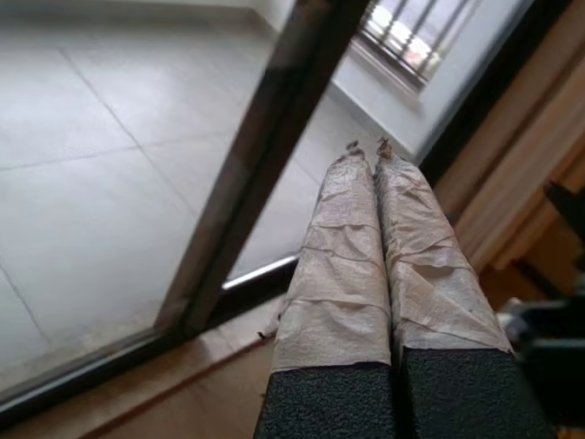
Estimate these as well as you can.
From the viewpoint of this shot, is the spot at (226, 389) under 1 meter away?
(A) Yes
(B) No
B
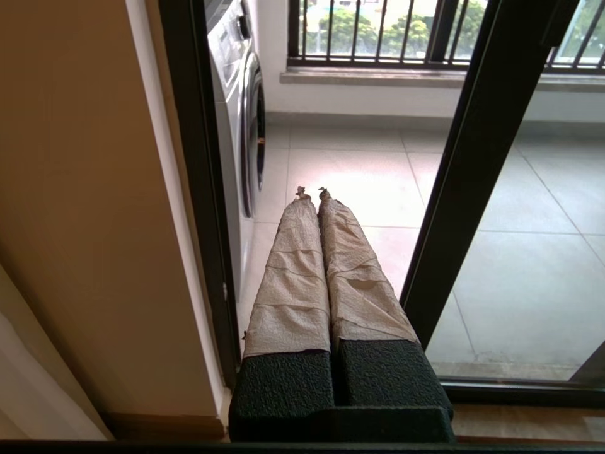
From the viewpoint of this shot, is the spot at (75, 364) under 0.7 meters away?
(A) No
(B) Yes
A
